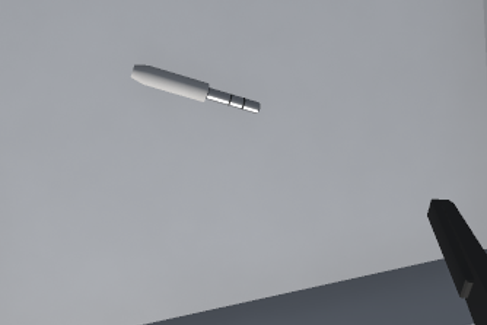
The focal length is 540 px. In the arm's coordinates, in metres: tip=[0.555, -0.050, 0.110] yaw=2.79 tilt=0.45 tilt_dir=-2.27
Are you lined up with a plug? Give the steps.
Plug: pixel (190, 88)
Going straight down, the gripper lands at: (169, 96)
Offset right in the image ~ 0.010 m
Offset up in the image ~ 0.006 m
Image right, in the arm's axes = (cos(yaw), sin(yaw)) = (cos(2.79), sin(2.79)) = (-0.939, 0.344)
Image up, in the arm's axes = (-sin(yaw), cos(yaw)) = (-0.344, -0.939)
Move = offset right * image right + offset up * image up = 0.010 * (-0.939, 0.344) + 0.006 * (-0.344, -0.939) = (-0.011, -0.002) m
Goal = tip + move = (0.555, -0.050) + (-0.011, -0.002) = (0.544, -0.052) m
Distance to move = sqrt((-0.011)**2 + (-0.002)**2) = 0.011 m
Lined up (within 0.02 m)? 0.011 < 0.02, so yes
